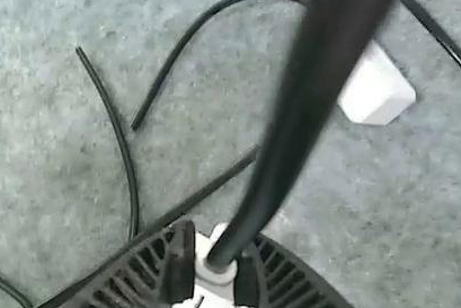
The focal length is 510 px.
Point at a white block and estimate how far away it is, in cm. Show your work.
Position in the image: (377, 91)
Endpoints: (344, 112), (397, 67)
Size in pixels = √((397 - 344)² + (112 - 67)²) = 70 px
Physical size ≈ 3.0 cm
Distance from the camera = focal length · physical size / size in pixels = 510 · 3.0 / 70 = 21.9 cm
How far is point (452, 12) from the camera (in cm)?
24.5
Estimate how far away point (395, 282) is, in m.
0.209
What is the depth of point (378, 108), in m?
0.223
